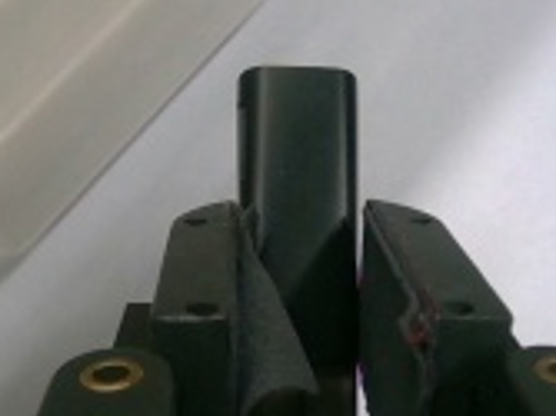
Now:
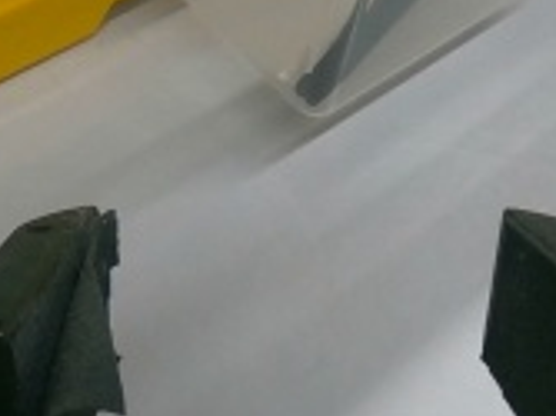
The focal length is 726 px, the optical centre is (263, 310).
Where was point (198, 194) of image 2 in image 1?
out of view
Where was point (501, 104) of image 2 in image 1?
hidden
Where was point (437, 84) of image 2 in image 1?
[185, 122]
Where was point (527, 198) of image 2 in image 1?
hidden
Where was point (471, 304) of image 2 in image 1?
hidden
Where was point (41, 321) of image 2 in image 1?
on the gripper
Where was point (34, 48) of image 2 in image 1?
out of view
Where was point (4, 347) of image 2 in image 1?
on the gripper
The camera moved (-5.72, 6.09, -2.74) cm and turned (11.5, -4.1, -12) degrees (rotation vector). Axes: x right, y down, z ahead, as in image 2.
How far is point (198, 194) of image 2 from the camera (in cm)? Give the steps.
In image 1: out of view, so can't triangulate
Estimated depth ≈ 20.8 cm
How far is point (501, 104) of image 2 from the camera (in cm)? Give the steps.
In image 1: hidden, so can't triangulate
Estimated depth ≈ 23.6 cm
